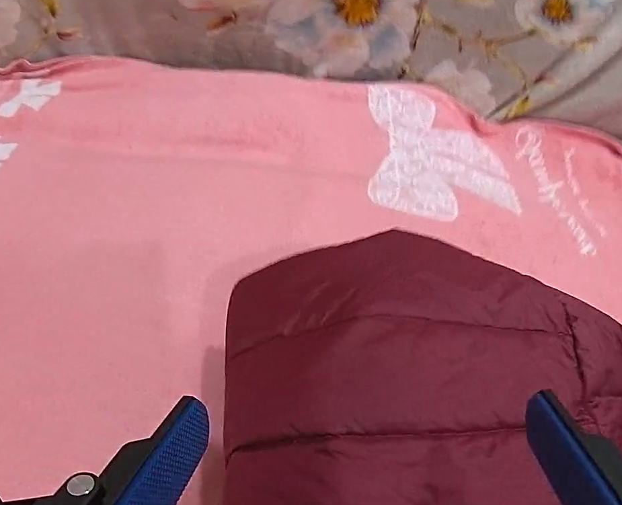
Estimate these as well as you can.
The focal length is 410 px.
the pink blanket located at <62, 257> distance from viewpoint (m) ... 0.34
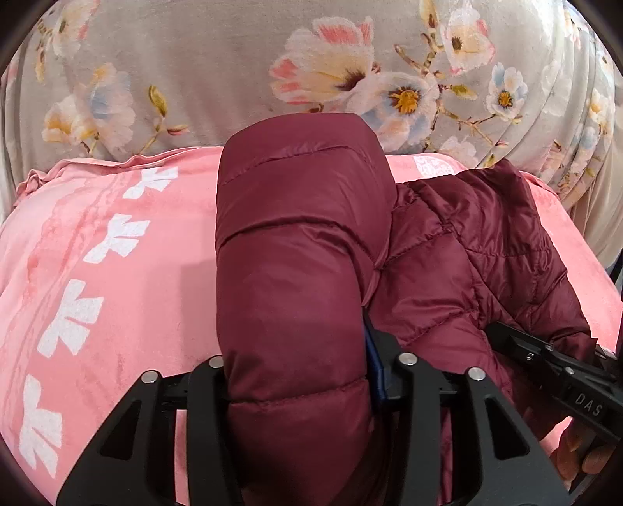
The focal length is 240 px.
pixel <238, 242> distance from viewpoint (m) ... 0.09
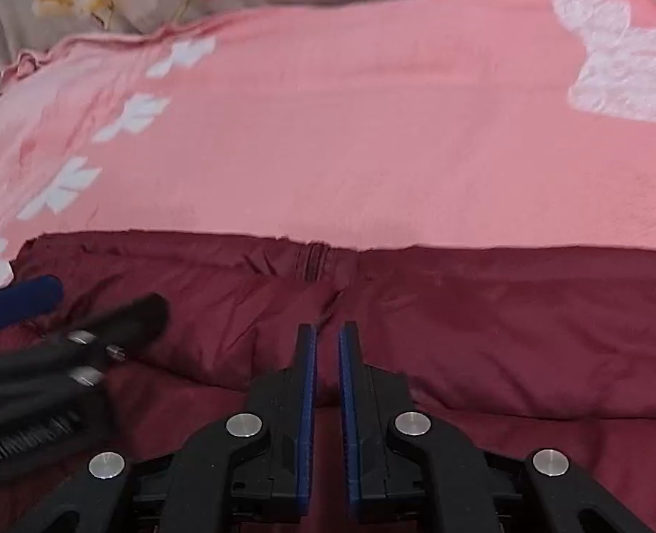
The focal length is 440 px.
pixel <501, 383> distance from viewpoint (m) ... 0.14
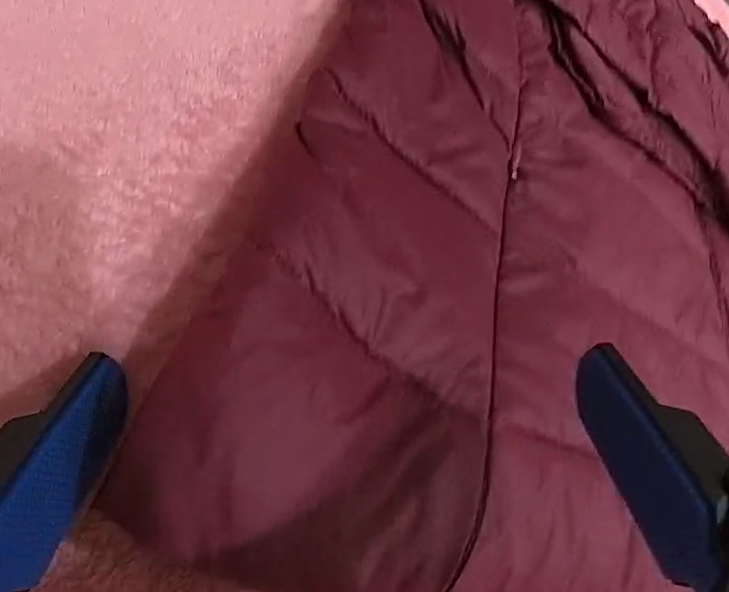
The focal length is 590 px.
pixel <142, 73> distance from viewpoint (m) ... 0.13
